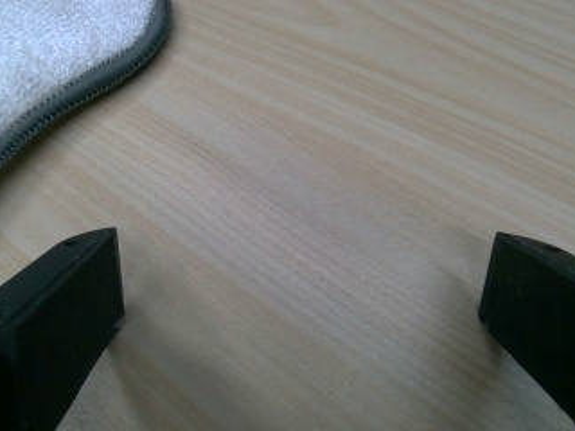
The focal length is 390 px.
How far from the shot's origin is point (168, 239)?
0.107 meters

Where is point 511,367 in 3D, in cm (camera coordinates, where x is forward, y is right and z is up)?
(9.7, 5.3, -3.6)

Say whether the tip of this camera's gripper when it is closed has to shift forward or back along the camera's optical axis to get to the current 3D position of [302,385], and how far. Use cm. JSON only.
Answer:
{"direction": "back", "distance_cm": 2.0}

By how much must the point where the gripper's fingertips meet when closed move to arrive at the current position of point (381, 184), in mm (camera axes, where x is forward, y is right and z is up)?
(6, 27, 16)

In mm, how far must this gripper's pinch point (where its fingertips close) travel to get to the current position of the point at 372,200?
26

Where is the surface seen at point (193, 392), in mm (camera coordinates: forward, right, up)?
(90, -22, -42)

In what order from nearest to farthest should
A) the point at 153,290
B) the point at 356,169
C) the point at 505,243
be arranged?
the point at 505,243
the point at 153,290
the point at 356,169

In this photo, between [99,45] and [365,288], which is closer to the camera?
[365,288]

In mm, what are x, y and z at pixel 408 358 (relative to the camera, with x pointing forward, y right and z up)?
(96, 29, -35)

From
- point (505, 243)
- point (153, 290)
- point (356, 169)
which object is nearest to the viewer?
point (505, 243)

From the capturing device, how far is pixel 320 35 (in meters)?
0.148

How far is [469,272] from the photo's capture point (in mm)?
108

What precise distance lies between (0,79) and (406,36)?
14.1 centimetres

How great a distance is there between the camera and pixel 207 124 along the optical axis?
0.126 metres

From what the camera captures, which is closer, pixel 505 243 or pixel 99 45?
pixel 505 243

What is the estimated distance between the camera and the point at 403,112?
5.19 inches

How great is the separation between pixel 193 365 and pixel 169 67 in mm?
101

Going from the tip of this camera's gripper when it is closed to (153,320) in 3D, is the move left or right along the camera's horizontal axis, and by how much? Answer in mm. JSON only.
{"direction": "left", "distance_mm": 35}

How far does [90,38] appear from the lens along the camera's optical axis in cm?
13.0

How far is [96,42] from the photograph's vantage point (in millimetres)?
130

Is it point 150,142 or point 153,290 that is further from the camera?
point 150,142

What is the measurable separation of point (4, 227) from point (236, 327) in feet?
0.240

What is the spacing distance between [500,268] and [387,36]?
0.103 metres

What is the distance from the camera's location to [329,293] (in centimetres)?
10.3

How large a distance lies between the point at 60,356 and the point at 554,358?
83 mm

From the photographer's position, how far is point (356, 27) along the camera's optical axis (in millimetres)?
150

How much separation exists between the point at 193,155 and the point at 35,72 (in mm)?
59
